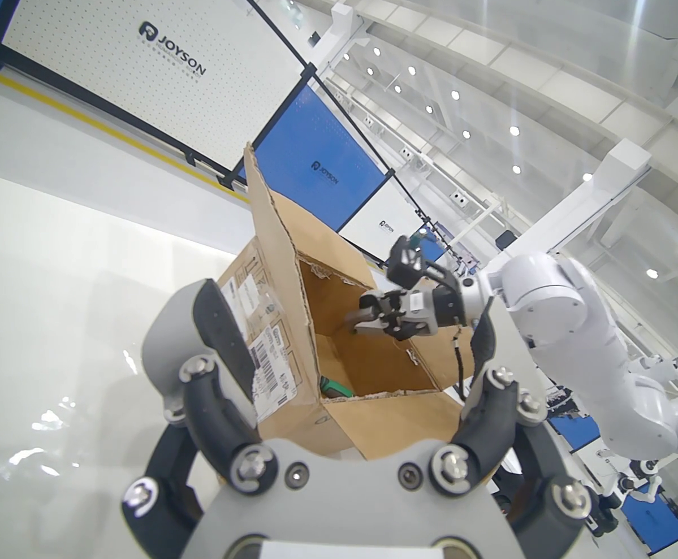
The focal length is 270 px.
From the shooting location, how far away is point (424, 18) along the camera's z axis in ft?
20.663

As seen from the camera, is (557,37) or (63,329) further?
(557,37)

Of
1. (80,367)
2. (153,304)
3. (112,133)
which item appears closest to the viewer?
(80,367)

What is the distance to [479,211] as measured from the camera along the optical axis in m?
6.970

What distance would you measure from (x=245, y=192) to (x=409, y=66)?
706.1cm

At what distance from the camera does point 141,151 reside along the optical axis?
5.862ft

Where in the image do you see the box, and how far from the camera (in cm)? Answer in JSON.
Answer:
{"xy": [279, 328], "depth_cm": 27.4}

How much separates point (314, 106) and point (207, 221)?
4.278 ft

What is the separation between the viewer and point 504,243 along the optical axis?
655.6 centimetres

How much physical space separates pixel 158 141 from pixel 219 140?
0.429 m

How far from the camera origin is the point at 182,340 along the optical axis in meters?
0.085

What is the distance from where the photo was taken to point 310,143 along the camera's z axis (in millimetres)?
2458

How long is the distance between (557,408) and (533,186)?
674.0 centimetres

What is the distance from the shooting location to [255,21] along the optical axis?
167.4cm

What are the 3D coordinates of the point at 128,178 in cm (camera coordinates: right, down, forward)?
(-117.1, -55.8, 151.6)

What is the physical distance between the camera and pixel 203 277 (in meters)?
0.466

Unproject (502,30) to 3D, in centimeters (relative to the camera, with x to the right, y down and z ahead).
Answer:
(350.0, -542.4, 532.8)

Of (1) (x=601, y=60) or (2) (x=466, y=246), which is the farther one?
(2) (x=466, y=246)
